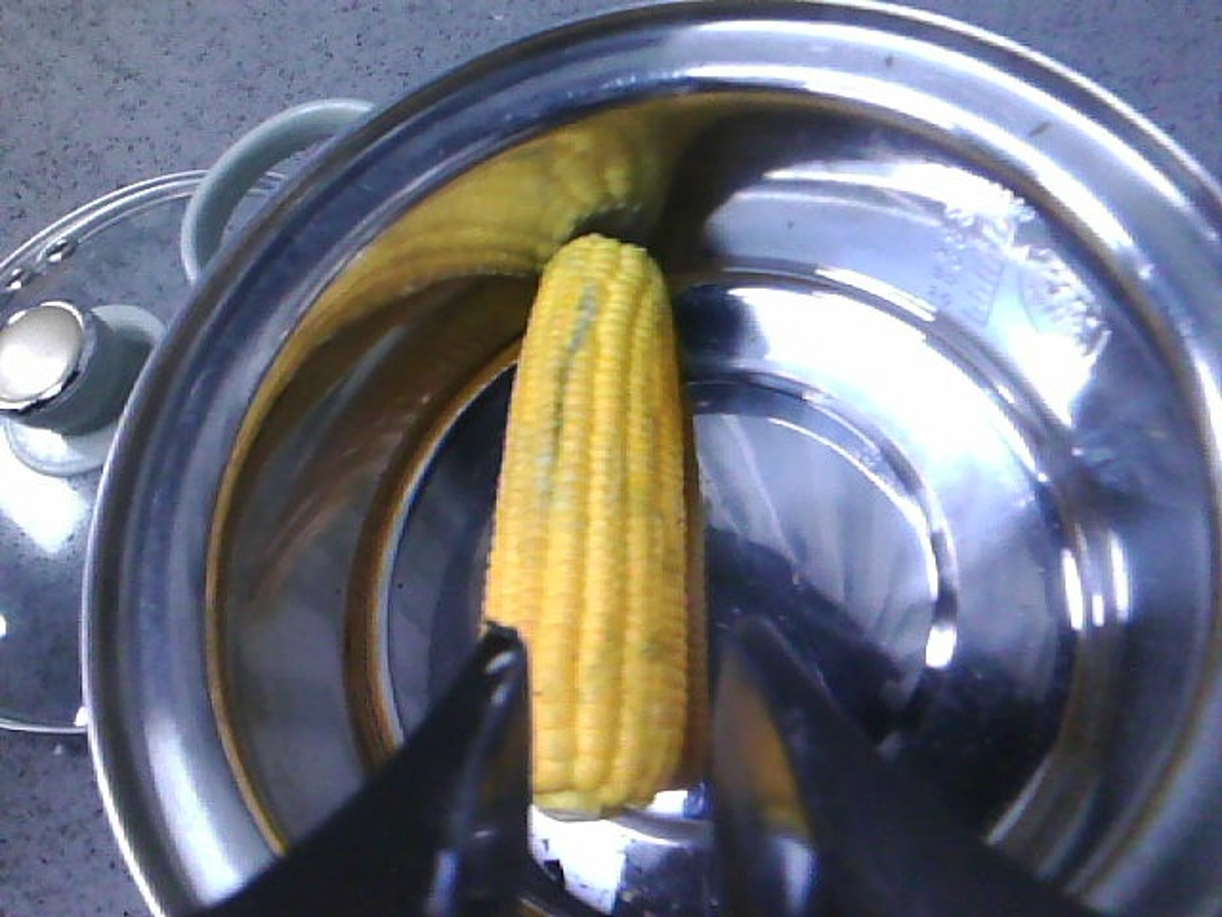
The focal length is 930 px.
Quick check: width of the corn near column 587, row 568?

4.3 centimetres.

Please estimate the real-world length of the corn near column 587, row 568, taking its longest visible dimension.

13.5 centimetres.

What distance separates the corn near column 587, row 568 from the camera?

19.7 centimetres.

